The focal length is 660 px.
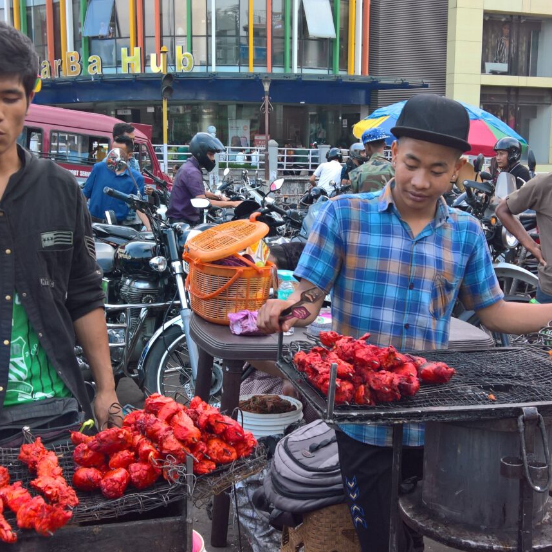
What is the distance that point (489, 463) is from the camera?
208 cm

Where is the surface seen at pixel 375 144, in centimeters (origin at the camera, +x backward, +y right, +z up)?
(-720, 109, 144)

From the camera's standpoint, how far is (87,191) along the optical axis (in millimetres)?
8558

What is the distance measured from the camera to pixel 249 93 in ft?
96.4

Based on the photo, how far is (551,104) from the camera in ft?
109

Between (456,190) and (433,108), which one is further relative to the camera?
(456,190)

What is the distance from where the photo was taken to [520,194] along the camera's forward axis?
5.31 metres

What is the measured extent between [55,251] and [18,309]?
8.8 inches

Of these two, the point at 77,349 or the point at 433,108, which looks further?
the point at 77,349

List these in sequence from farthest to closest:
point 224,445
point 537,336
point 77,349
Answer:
point 77,349 > point 537,336 > point 224,445

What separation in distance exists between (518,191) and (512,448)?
368 centimetres

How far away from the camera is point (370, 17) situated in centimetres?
3192

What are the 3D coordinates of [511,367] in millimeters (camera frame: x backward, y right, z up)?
(-2473, 878, -341)

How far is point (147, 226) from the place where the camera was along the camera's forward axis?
8.59m

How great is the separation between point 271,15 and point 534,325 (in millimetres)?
30028

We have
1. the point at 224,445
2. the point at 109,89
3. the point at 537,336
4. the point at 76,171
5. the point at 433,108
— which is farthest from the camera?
the point at 109,89

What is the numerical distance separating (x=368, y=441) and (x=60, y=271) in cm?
127

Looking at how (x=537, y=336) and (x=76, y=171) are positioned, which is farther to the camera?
(x=76, y=171)

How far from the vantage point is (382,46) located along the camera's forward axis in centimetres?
3162

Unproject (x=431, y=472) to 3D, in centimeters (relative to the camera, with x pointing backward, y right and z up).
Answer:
(-219, 51, -65)

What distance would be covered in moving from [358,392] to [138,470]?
0.70 meters

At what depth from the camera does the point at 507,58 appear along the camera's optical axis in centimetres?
3317

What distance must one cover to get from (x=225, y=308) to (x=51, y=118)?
485 inches
